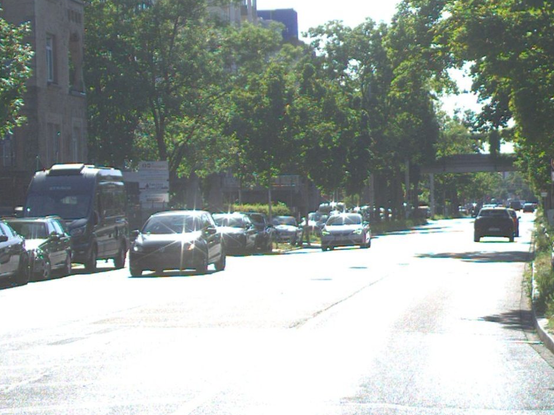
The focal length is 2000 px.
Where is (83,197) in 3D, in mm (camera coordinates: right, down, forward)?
(-5362, -265, 55949)

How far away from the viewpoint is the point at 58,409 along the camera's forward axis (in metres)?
15.0

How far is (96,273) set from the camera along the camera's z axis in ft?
158

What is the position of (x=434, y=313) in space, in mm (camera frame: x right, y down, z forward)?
(2289, 1522, 29033)

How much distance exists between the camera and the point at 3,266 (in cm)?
4041

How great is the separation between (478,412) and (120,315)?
13.9 meters

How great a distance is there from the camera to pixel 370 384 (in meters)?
17.6

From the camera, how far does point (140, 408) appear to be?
15.1 m

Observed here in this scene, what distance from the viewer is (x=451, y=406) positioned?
51.1 ft

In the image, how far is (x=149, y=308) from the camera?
1186 inches

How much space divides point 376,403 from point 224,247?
30.6 m

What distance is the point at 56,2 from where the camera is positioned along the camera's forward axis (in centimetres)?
7838

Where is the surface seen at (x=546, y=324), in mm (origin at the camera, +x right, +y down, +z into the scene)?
(3757, 1620, 27756)

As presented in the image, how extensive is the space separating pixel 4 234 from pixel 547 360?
24669 millimetres

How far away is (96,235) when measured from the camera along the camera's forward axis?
50452mm
